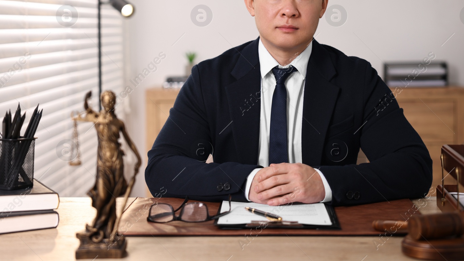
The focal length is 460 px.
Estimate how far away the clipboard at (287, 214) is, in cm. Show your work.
Opposite edges: (214, 220), (337, 220)
Real span parallel to the image plane ≈ 27.5 cm
Span in pixels = 337 - 214 = 123 px
Distance = focal length * real span / span in pixels = 460 * 27.5 / 123 = 102.8 cm
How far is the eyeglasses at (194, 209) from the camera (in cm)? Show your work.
Opposite edges: (148, 212), (230, 207)
Real span parallel to the image plane ≈ 19.5 cm
Span in pixels = sqrt((230 - 148)^2 + (212 - 207)^2) = 82 px
Distance = focal length * real span / span in pixels = 460 * 19.5 / 82 = 109.4 cm
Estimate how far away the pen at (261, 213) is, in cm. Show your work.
Opposite edges: (245, 208), (282, 218)
Real span parallel to the image plane ≈ 9.0 cm
Span in pixels = sqrt((282 - 245)^2 + (218 - 208)^2) = 38 px
Distance = focal length * real span / span in pixels = 460 * 9.0 / 38 = 108.9 cm
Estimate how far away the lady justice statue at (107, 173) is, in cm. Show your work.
Opposite edges: (107, 90), (108, 257)
Real span parallel to the image plane ≈ 32.6 cm
Span in pixels = sqrt((108 - 107)^2 + (257 - 90)^2) = 167 px
Distance = focal length * real span / span in pixels = 460 * 32.6 / 167 = 89.8 cm
